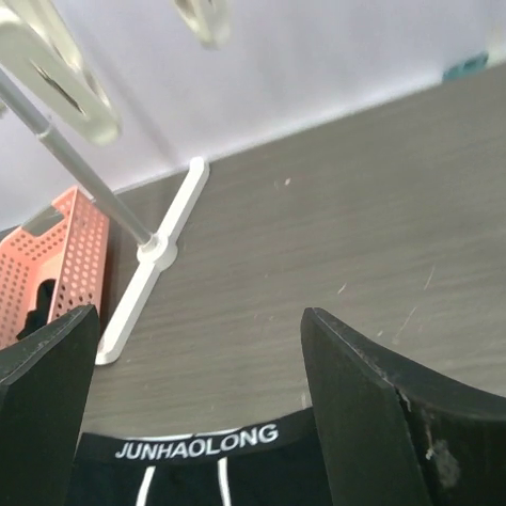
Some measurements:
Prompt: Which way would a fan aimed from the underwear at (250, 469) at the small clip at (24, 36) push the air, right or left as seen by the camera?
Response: left

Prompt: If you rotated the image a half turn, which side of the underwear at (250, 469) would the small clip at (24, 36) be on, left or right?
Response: right

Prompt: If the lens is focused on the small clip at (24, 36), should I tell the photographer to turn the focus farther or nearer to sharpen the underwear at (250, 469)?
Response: farther

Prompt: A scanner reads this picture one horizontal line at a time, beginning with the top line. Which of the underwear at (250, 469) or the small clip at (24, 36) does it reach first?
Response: the small clip

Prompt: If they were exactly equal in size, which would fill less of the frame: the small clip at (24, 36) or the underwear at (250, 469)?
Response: the underwear

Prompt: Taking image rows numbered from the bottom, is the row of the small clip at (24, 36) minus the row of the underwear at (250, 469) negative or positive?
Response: positive

